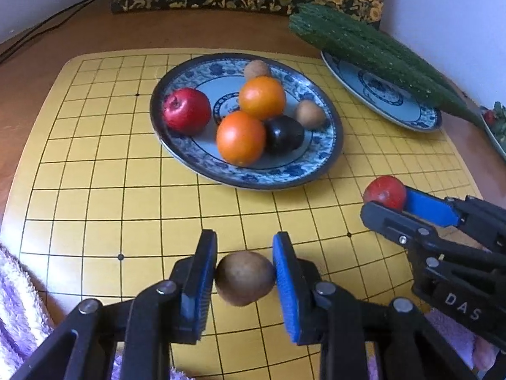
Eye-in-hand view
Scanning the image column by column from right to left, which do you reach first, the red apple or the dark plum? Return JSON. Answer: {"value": "the dark plum"}
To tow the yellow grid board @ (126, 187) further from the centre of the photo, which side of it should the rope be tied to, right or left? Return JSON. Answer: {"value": "left"}
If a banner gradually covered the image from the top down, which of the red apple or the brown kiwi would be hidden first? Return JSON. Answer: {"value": "the red apple"}
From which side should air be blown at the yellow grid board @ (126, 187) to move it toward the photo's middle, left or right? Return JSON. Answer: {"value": "left"}
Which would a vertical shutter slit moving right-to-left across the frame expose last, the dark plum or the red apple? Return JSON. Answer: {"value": "the red apple"}
